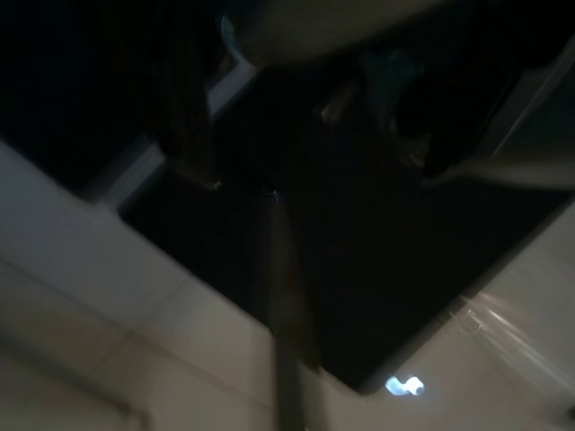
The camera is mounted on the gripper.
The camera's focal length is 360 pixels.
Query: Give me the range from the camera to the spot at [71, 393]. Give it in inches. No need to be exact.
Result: roughly 34 inches
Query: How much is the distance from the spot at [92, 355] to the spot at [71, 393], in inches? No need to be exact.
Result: roughly 4 inches
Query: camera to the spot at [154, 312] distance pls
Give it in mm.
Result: roughly 850 millimeters
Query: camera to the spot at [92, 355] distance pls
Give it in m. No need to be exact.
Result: roughly 0.86 meters
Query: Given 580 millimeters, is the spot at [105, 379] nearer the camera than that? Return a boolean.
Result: false
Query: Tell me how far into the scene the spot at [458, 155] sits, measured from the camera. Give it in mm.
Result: roughly 90 millimeters
